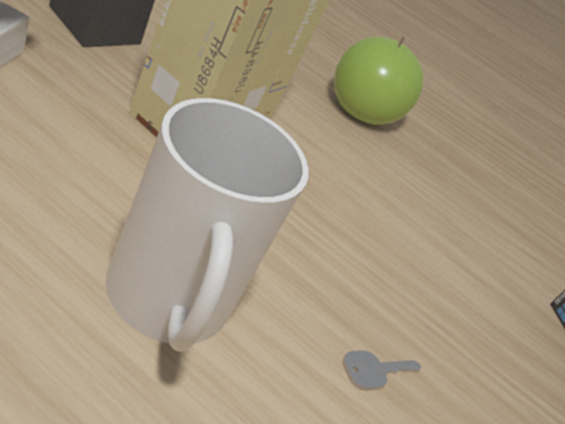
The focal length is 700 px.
Measure the box at 234,27 to the point at 107,227, straight line. Measure in millimeters. -> 148 mm or so.
How far does the mug at 202,214 sit from the point at 239,216 (millimeters)? -> My estimate is 18 mm.
Work out how far the point at 368,103 is from the camera's viewpoint. Measure in millimeters. -> Depth: 617 mm.
The point at 239,216 — depth (millimeters)? -> 323 mm from the camera.
